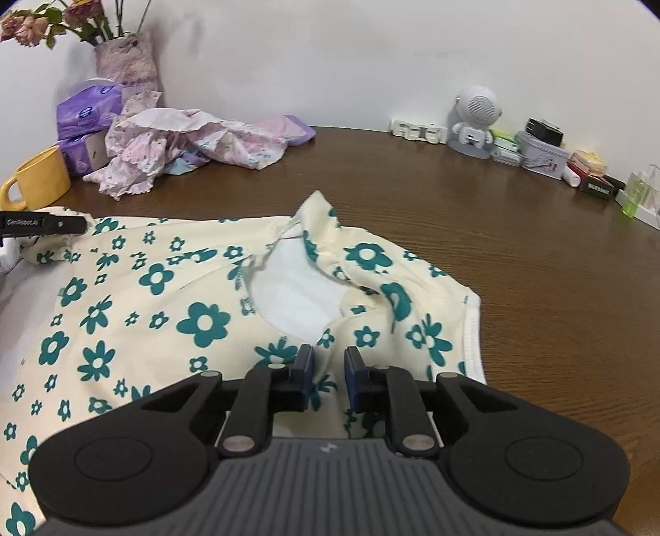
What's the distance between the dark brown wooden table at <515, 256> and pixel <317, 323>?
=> 8.3 inches
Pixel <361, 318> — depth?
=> 7.1 inches
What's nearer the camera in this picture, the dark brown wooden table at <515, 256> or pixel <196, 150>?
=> the dark brown wooden table at <515, 256>
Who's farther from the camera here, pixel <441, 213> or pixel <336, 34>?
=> pixel <336, 34>
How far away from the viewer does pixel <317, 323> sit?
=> 7.4 inches
